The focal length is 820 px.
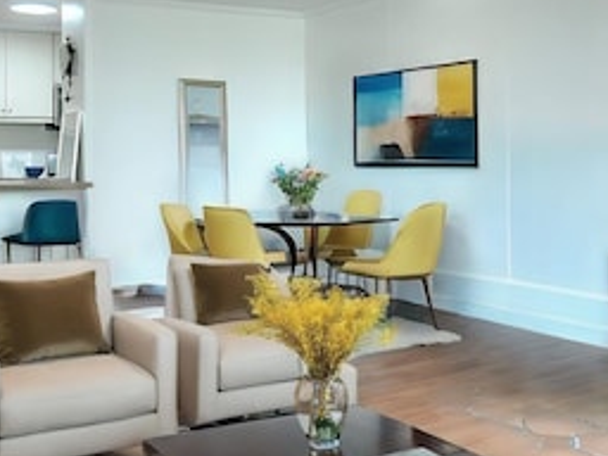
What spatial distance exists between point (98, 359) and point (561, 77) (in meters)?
3.71

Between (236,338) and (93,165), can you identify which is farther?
(93,165)

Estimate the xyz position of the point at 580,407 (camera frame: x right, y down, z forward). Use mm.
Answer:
(1320, 852, 4143)

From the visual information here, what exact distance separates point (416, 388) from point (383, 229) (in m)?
2.90

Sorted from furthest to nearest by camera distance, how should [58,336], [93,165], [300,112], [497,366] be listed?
[300,112] → [93,165] → [497,366] → [58,336]

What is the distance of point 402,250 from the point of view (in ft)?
19.0

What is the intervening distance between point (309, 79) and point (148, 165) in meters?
1.85

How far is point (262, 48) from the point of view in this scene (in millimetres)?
7717

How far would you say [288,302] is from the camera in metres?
2.28

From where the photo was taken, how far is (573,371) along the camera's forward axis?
479 centimetres

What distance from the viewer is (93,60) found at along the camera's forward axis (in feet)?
21.8

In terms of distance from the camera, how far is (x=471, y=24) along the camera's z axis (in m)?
6.17

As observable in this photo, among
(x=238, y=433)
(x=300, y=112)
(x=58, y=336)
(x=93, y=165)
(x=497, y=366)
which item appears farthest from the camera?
(x=300, y=112)

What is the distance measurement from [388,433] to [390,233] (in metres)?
4.67

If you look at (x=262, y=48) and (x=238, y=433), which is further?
(x=262, y=48)

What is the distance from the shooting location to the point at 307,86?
7.95 meters

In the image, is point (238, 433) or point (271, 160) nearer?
point (238, 433)

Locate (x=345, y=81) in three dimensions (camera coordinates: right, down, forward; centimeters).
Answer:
(37, -134, 745)

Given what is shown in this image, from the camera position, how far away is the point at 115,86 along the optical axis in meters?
6.94

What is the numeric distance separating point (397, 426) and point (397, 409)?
1.44 m

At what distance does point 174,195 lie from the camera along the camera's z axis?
23.9 ft

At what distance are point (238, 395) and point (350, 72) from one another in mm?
4444

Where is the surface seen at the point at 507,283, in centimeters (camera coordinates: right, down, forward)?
(143, 39, 604)
